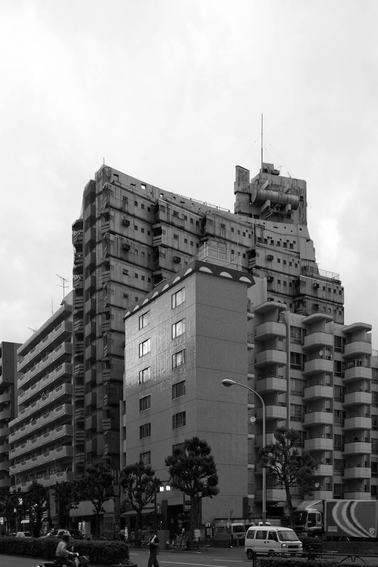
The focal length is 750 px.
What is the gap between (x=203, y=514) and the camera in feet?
231

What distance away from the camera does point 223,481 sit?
72888 millimetres

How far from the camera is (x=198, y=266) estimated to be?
7709 centimetres

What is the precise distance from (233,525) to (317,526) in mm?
8646

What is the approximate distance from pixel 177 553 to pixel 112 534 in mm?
25495

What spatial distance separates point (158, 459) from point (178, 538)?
15860 millimetres

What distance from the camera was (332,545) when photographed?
1952 inches

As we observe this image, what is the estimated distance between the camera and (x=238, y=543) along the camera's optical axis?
61.7 meters

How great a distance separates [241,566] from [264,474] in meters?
25.5

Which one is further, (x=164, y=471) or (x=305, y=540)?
(x=164, y=471)

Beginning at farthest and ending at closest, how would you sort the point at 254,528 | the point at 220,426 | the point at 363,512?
the point at 220,426 → the point at 363,512 → the point at 254,528

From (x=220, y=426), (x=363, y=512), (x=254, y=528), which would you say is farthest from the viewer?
(x=220, y=426)

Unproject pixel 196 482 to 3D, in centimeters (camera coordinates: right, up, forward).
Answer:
(61, -1575, 5912)

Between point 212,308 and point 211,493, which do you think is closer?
point 211,493

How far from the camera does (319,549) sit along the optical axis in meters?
45.0

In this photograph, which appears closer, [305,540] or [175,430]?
[305,540]

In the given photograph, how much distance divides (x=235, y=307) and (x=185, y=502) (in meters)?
20.7

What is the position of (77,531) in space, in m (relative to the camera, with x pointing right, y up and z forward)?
(-10.32, -22.89, 68.68)

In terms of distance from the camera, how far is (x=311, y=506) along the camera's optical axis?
73777 mm

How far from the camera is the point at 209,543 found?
61083 millimetres

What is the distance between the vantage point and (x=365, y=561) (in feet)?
77.7

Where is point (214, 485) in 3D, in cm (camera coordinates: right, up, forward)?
(205, -1601, 5912)

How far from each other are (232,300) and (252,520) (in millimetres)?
22379
